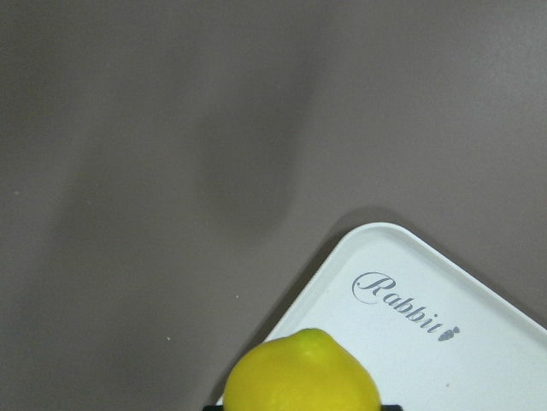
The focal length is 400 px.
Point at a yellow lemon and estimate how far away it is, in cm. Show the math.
Pixel: (302, 372)
Opposite edges: (232, 369), (365, 369)
Span in pixels = 365 - 232 = 133 px
Real span ≈ 5.0 cm
Distance from the camera = focal length · real span / span in pixels = 400 · 5.0 / 133 = 15.0 cm
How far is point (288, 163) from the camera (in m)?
0.287
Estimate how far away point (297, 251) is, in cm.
29.5
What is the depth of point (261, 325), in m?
0.303
